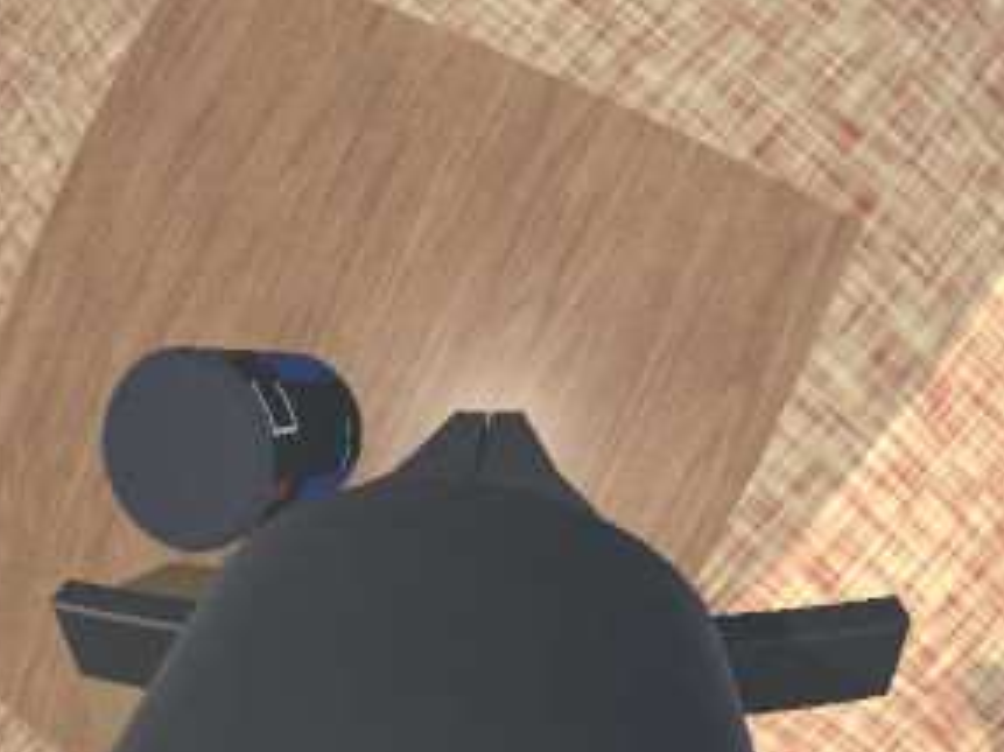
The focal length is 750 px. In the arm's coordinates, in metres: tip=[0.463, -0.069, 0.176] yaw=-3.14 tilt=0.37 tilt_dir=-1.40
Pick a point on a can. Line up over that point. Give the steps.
Can: at (225, 442)
Spot straight below the gripper: (552, 396)
Gap right in the image ≈ -0.105 m
Gap up in the image ≈ -0.013 m
Image right, in the arm's axes = (cos(yaw), sin(yaw)) = (cos(-3.14), sin(-3.14)) = (-1.000, -0.002)
Image up, in the arm's axes = (-sin(yaw), cos(yaw)) = (0.002, -1.000)
Move = gap right * image right + gap up * image up = -0.105 * (-1.000, -0.002) + (-0.013) * (0.002, -1.000) = (0.105, 0.013) m
Target = tip + move = (0.463, -0.069) + (0.105, 0.013) = (0.568, -0.056) m
Length of the move = sqrt(0.105^2 + 0.013^2) = 0.106 m
Lined up before moving (within 0.02 m)? 0.106 >= 0.02, so no
